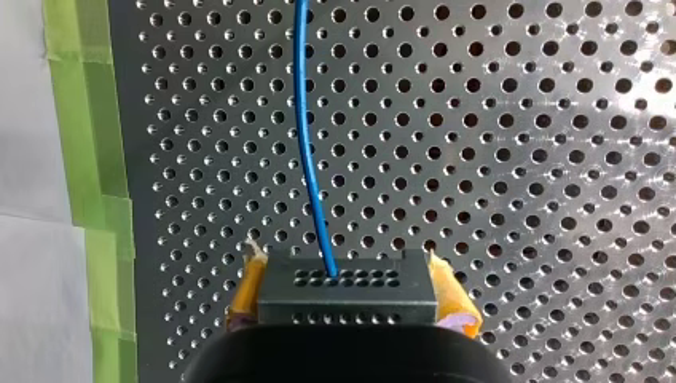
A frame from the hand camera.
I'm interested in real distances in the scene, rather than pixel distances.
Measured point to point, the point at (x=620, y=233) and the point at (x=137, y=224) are 32.0 centimeters apart.
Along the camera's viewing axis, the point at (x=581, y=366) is 30.9 centimeters out.
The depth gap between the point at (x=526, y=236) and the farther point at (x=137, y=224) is 5.3 centimeters.
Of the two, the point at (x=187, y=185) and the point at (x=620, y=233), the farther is the point at (x=187, y=185).
